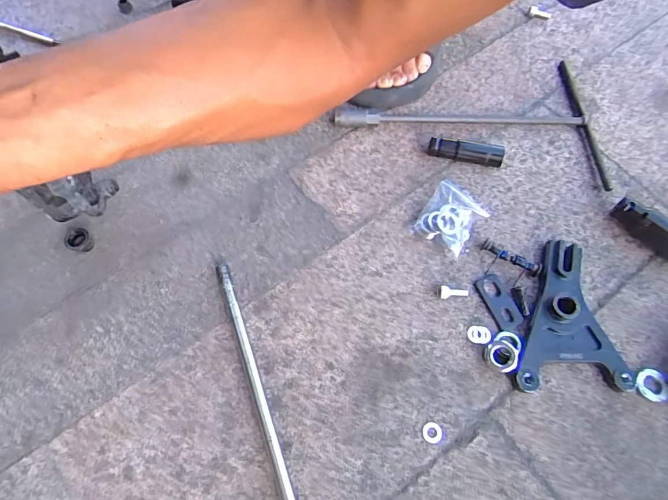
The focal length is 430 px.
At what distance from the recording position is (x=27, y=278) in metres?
0.400

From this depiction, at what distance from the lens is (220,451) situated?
0.349 metres

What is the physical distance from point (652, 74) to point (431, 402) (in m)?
0.476

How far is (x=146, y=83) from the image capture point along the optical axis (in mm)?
214

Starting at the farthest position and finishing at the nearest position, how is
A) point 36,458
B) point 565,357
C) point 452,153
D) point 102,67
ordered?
point 452,153, point 565,357, point 36,458, point 102,67

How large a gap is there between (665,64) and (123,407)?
696 millimetres

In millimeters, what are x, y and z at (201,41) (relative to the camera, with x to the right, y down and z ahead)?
(-69, -109, 221)

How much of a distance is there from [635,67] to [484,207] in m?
0.281

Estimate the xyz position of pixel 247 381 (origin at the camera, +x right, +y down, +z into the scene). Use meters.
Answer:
(-0.075, 0.113, 0.367)

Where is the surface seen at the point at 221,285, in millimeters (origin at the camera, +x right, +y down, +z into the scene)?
(-107, 34, 403)

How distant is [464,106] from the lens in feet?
1.606

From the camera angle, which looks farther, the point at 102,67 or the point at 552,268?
the point at 552,268

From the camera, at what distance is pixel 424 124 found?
48.3 cm

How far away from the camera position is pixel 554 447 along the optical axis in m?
0.355

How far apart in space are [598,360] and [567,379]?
32 mm

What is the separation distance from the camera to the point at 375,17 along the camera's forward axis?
0.223 metres

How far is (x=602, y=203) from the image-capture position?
450mm

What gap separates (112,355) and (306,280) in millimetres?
184

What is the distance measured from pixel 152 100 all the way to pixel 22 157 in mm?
64

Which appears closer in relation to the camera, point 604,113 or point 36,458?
point 36,458

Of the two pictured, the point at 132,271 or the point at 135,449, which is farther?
the point at 132,271

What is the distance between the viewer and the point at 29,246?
1.351 feet

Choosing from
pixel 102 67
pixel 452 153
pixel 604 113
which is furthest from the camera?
pixel 604 113
